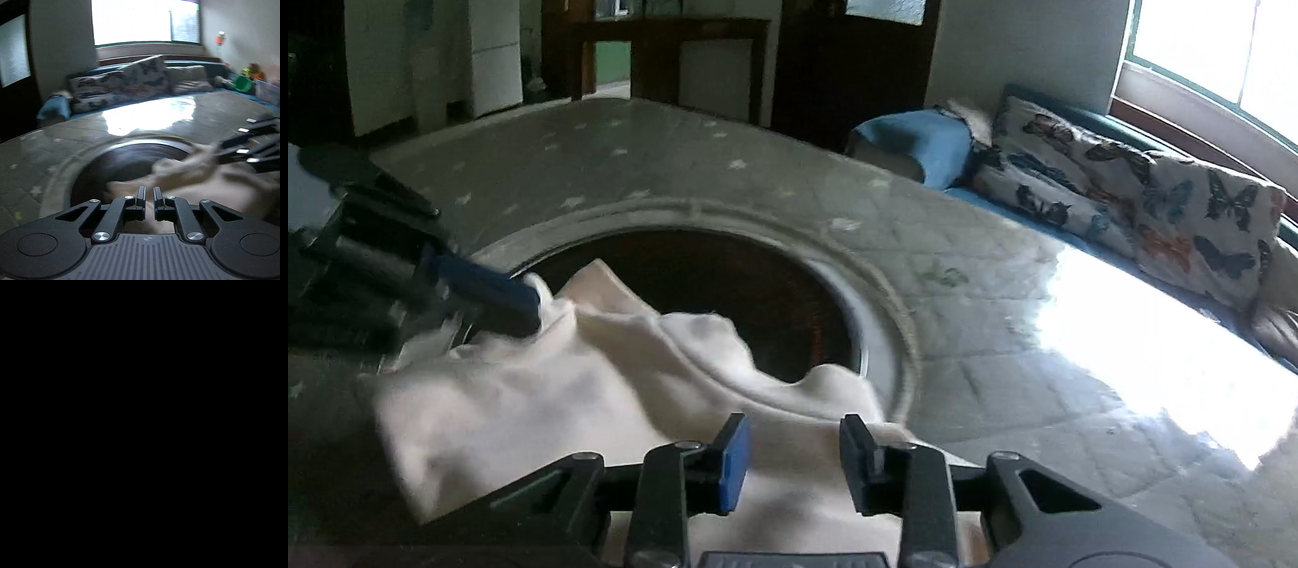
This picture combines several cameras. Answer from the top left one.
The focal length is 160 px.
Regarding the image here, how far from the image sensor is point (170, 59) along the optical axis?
222.5 centimetres

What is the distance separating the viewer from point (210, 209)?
0.081 meters

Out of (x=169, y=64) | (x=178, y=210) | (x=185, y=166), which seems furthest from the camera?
(x=169, y=64)

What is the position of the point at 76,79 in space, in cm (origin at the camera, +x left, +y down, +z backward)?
(69.8, -67.2, -159.1)

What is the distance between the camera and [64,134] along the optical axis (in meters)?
0.412

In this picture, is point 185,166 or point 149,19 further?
point 149,19

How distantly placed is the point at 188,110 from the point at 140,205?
41.9 cm

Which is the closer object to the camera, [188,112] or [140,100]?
[188,112]

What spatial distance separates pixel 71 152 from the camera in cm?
33.2

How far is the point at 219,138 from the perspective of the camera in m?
0.332

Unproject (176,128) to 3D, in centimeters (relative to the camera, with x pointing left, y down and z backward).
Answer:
(-8.8, -2.9, -38.3)

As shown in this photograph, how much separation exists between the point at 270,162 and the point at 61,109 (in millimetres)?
1292

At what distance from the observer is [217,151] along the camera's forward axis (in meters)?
0.243

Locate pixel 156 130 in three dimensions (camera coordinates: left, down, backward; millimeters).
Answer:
(-40, -23, -382)

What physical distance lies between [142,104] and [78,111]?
3.730ft

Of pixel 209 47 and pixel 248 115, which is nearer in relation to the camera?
pixel 248 115

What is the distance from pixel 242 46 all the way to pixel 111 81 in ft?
6.922

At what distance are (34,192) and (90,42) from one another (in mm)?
1935

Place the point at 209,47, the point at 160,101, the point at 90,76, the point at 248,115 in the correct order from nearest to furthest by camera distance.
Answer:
1. the point at 248,115
2. the point at 160,101
3. the point at 90,76
4. the point at 209,47

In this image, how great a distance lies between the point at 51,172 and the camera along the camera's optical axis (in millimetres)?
277

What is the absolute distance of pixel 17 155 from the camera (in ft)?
1.125

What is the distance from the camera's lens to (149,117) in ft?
1.474

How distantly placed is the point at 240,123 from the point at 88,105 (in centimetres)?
139.1
